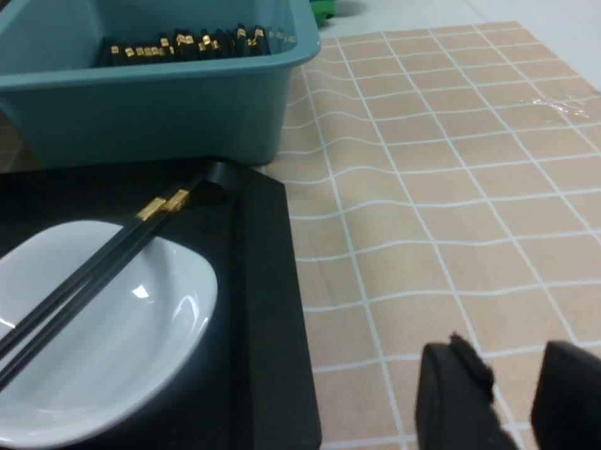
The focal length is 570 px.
**Question:** What's the distance from my viewpoint to the checked brown tablecloth at column 471, row 187? Don't use digits.
**Answer:** Three hundred ninety millimetres.

**Question:** What's the distance from my viewpoint to the spot at pixel column 325, row 430? Don't use digits.
**Answer:** Two hundred fifty-four millimetres.

**Question:** What's the distance from my viewpoint to the spot at pixel column 580, row 35? Don't use digits.
**Answer:** Five hundred seventy-eight millimetres.

**Question:** What's the distance from my viewpoint to the spot at pixel column 404, row 269? Don't use digits.
**Answer:** Three hundred thirty millimetres.

**Question:** What's the distance from my viewpoint to the spot at pixel column 476, row 214? Don't use digits.
**Answer:** Three hundred sixty-eight millimetres.

**Question:** What's the distance from my viewpoint to the spot at pixel column 41, row 392? Don't use digits.
**Answer:** Two hundred sixty millimetres.

**Question:** distance from camera to the spot at pixel column 144, row 84? Don't use digits.
**Answer:** Three hundred forty-five millimetres.

**Question:** In this image, is the spot at pixel column 323, row 202 over 200 millimetres away from the camera? Return a boolean.
**Answer:** True

